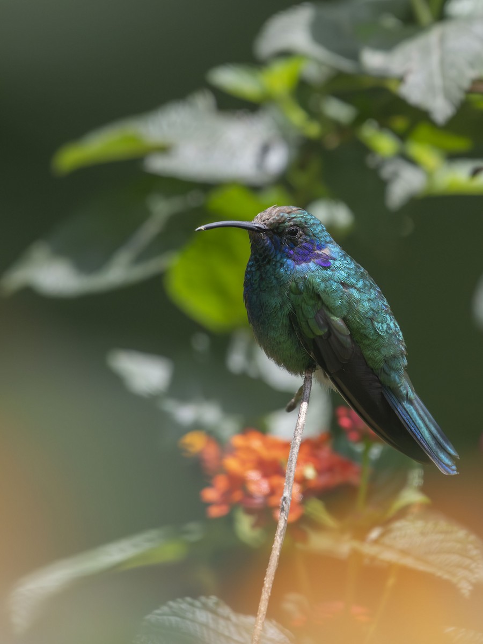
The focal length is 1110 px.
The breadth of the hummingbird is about 1.2 inches.
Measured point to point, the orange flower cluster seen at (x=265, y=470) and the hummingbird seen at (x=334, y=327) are 2.8 inches apart.
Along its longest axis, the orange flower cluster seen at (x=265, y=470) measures 2.0 inches.
